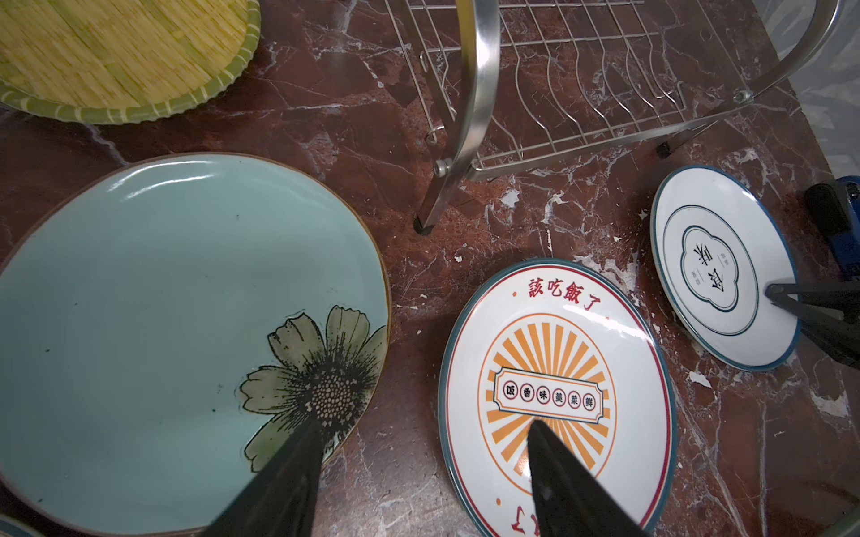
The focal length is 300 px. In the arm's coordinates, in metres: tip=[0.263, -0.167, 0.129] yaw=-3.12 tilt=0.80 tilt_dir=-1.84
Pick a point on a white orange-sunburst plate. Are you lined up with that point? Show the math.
White orange-sunburst plate: at (553, 355)
Where the gripper would land, going straight down: (375, 400)
Error right in the image ≈ 0.142 m
Error up in the image ≈ 0.028 m
Image right, in the arm's axes = (cos(yaw), sin(yaw)) = (cos(-3.12), sin(-3.12)) = (-1.000, -0.022)
Image up, in the arm's axes = (-sin(yaw), cos(yaw)) = (0.022, -1.000)
Move = error right × image right + error up × image up = 0.142 × (-1.000, -0.022) + 0.028 × (0.022, -1.000) = (-0.141, -0.031) m
Target = tip + move = (0.263, -0.167) + (-0.141, -0.031) = (0.122, -0.198) m
Length of the move = √((-0.141)² + (-0.031)²) = 0.144 m
Lined up (within 0.02 m)? 0.144 ≥ 0.02, so no
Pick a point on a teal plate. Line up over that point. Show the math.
Teal plate: at (195, 304)
Where the gripper would land, going straight down: (375, 400)
Error right in the image ≈ -0.112 m
Error up in the image ≈ 0.054 m
Image right, in the arm's axes = (cos(yaw), sin(yaw)) = (cos(-3.12), sin(-3.12)) = (-1.000, -0.022)
Image up, in the arm's axes = (-sin(yaw), cos(yaw)) = (0.022, -1.000)
Move = error right × image right + error up × image up = -0.112 × (-1.000, -0.022) + 0.054 × (0.022, -1.000) = (0.113, -0.052) m
Target = tip + move = (0.263, -0.167) + (0.113, -0.052) = (0.376, -0.219) m
Length of the move = √(0.113² + (-0.052)²) = 0.124 m
Lined up to begin with (within 0.02 m)? 0.124 ≥ 0.02, so no
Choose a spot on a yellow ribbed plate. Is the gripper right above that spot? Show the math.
Yellow ribbed plate: at (96, 60)
Where the gripper would land, going straight down: (375, 400)
Error right in the image ≈ -0.192 m
Error up in the image ≈ 0.201 m
Image right, in the arm's axes = (cos(yaw), sin(yaw)) = (cos(-3.12), sin(-3.12)) = (-1.000, -0.022)
Image up, in the arm's axes = (-sin(yaw), cos(yaw)) = (0.022, -1.000)
Move = error right × image right + error up × image up = -0.192 × (-1.000, -0.022) + 0.201 × (0.022, -1.000) = (0.196, -0.197) m
Target = tip + move = (0.263, -0.167) + (0.196, -0.197) = (0.459, -0.364) m
Length of the move = √(0.196² + (-0.197)²) = 0.278 m
Lined up (within 0.02 m)? 0.278 ≥ 0.02, so no
